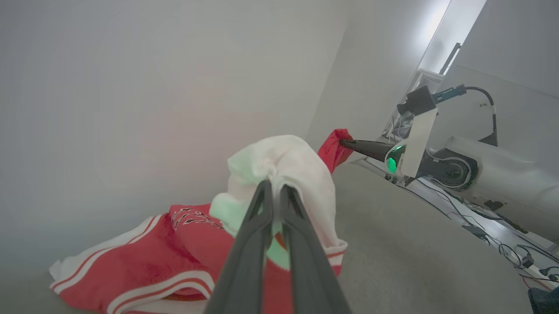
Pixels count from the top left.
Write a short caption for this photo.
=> Robot grippers handling red and white fabric
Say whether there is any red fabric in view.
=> Yes
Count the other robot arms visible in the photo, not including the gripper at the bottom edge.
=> One
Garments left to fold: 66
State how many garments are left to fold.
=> 66 garments
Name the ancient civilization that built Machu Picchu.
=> The Inca civilization built Machu Picchu.
I want to know how far the spot near <296, 166> is from the camera. (Unit: inches) Roughly is fine.
=> 4 in
For the log: distance between the spot near <296, 166> and pixel <97, 140> (inches)? Roughly is fine.
=> 14 in
Find out if pixel <55, 253> is farther than 9 in from the camera
Yes or no?
=> yes
Out of pixel <397, 256> and pixel <97, 140>, which is closer in?
=> pixel <97, 140>
